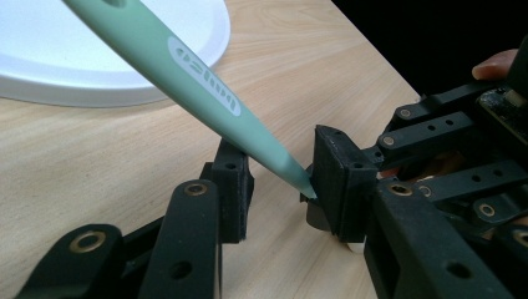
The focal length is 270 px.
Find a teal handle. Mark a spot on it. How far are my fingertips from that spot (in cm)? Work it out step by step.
Where the fingertips would meet: at (286, 167), depth ≈ 11.4 cm
Teal handle: at (151, 46), depth ≈ 5.0 cm
Ahead = object depth - fingertip depth = 5.0 - 11.4 = -6.4 cm
Right of the fingertips ≈ -3.1 cm
Down from the fingertips ≈ -2.7 cm
Straight-line distance = √(ahead² + right² + down²) = √((-6.4)² + (-3.1)² + (-2.7)²) = 7.6 cm
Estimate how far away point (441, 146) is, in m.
0.137
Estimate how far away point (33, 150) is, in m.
0.103
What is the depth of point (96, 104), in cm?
12.3
